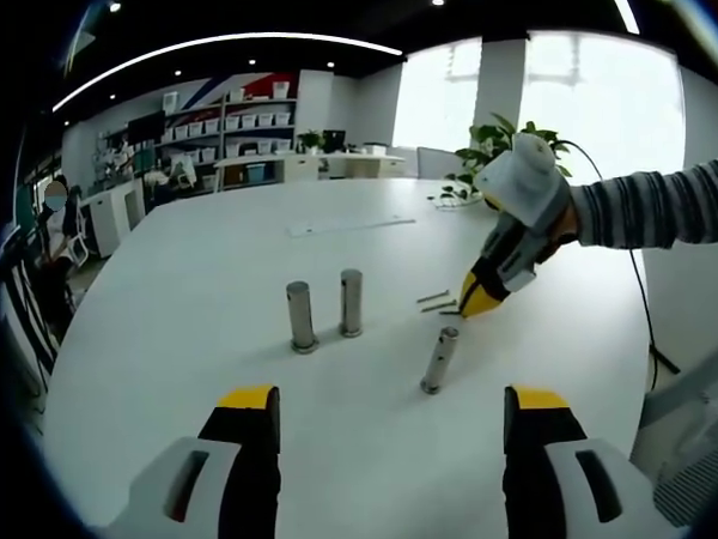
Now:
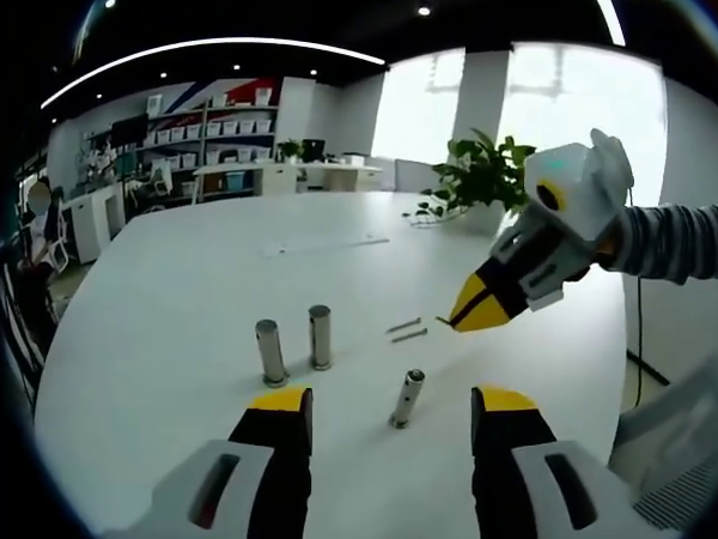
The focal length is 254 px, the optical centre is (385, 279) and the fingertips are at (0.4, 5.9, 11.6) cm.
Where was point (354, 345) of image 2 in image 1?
[384, 314]
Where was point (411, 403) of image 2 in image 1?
[445, 364]
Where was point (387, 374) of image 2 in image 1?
[416, 343]
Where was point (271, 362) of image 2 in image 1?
[300, 326]
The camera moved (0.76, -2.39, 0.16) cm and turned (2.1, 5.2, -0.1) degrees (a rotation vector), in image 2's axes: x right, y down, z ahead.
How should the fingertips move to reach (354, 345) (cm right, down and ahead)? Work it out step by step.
Match in image 1: (384, 314)
Lens distortion: too large to triangulate
Estimated depth ~ 27.5 cm
Right of the camera ~ -3.5 cm
Down from the camera ~ 7.4 cm
From the fingertips = (right, down, depth) - fingertips = (-3.5, 7.4, 27.5) - (0.4, 5.9, 11.6) = (-3.9, 1.5, 15.9) cm
Between the fingers? no
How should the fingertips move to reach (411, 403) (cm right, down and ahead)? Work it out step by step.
Match in image 1: (445, 364)
Lens distortion: too large to triangulate
Estimated depth ~ 17.6 cm
Right of the camera ~ 2.0 cm
Down from the camera ~ 9.4 cm
From the fingertips = (right, down, depth) - fingertips = (2.0, 9.4, 17.6) - (0.4, 5.9, 11.6) = (1.6, 3.5, 6.0) cm
Between the fingers? no
